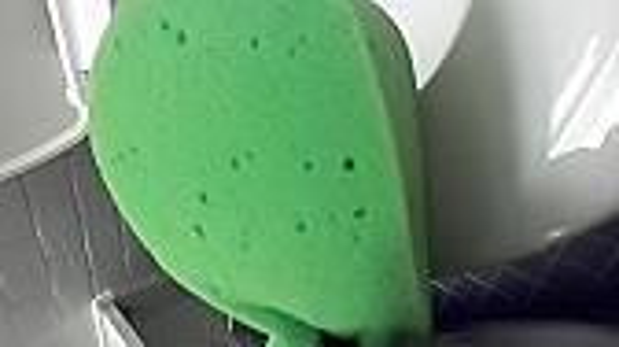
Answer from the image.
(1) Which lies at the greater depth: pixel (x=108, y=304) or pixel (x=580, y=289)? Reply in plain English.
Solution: Farther: pixel (x=108, y=304)
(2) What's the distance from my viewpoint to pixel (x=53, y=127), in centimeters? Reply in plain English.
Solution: That's 36.1 cm.
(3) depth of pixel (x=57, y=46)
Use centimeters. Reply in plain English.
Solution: Depth: 34.3 cm.
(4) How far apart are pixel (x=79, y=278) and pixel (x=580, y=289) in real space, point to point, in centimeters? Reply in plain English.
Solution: About 97.6 cm, straight-line.
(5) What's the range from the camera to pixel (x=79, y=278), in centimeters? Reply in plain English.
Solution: Roughly 76.1 cm.
